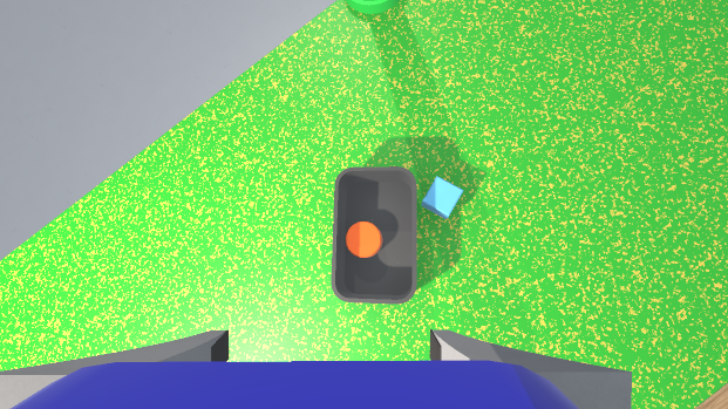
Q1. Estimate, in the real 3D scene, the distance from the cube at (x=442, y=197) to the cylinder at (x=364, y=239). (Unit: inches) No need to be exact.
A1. 4 in

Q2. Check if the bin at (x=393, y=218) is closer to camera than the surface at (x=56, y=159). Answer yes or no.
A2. Yes

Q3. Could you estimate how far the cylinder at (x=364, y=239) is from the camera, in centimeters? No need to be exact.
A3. 40 cm

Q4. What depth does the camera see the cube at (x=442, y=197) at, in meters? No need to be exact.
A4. 0.40 m

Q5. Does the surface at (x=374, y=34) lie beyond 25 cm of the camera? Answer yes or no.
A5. Yes

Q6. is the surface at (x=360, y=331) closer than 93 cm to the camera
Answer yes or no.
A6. Yes

